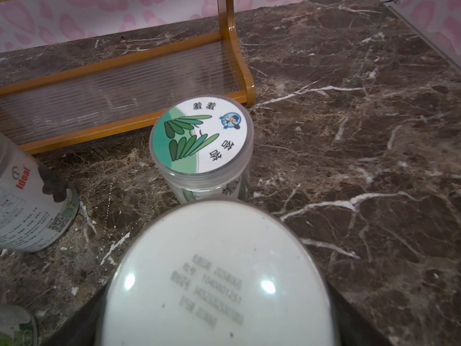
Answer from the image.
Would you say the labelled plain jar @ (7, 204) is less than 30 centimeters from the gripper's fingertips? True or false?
true
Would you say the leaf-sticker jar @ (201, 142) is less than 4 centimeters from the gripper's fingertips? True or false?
false
